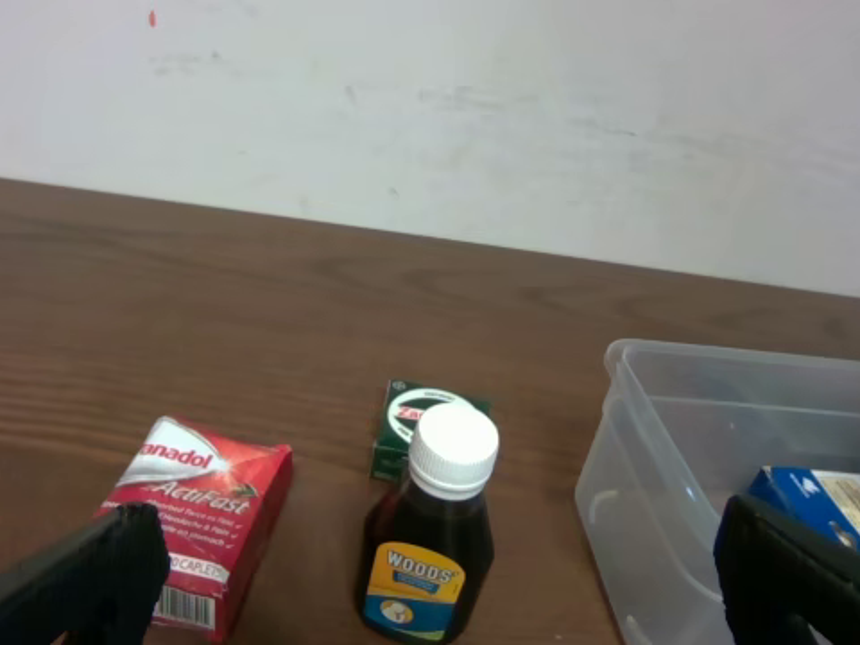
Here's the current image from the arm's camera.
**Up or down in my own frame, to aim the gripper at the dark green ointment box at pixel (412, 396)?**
down

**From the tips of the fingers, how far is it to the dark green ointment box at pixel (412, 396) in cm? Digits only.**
25.0

